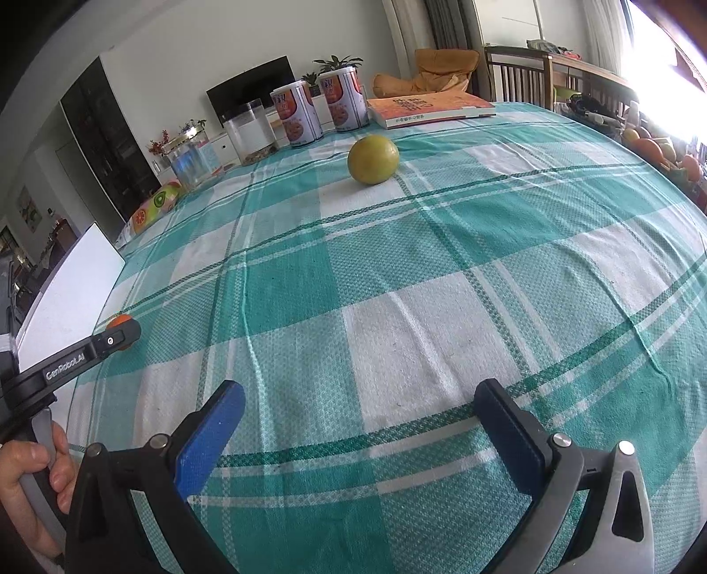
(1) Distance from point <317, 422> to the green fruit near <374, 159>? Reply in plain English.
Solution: About 21.6 cm apart.
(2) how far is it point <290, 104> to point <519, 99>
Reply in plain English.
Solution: approx 205.9 cm
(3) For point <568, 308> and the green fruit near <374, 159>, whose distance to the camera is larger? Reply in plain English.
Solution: The green fruit near <374, 159> is further away.
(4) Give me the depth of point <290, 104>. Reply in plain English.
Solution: 35.2 cm or so.
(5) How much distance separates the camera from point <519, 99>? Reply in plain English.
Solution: The depth is 134.0 cm.
